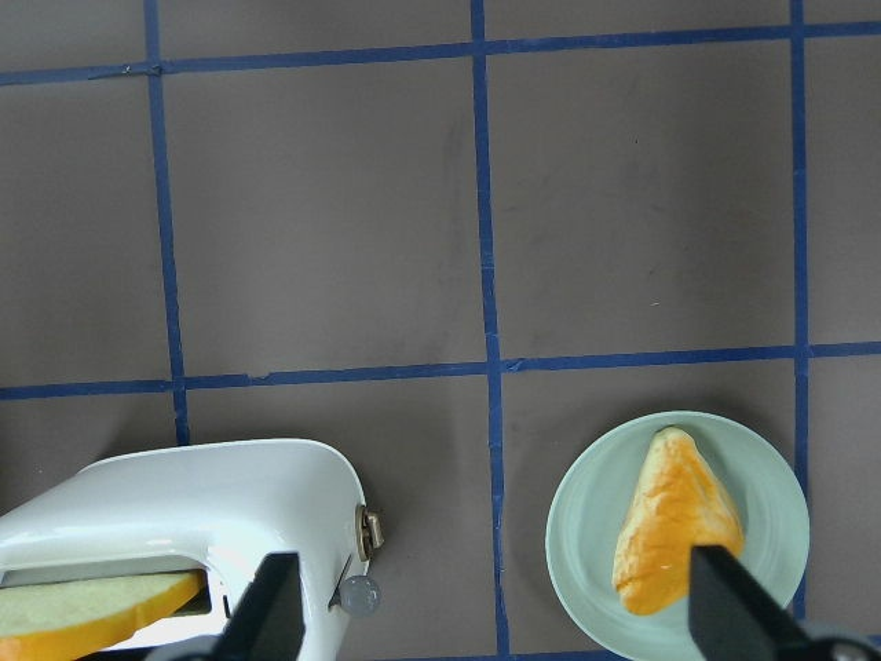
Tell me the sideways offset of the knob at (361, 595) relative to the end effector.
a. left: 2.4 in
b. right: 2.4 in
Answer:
a
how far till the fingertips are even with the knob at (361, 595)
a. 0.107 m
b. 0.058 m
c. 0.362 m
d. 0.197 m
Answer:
d
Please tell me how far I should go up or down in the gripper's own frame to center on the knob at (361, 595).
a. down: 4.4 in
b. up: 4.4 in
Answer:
a
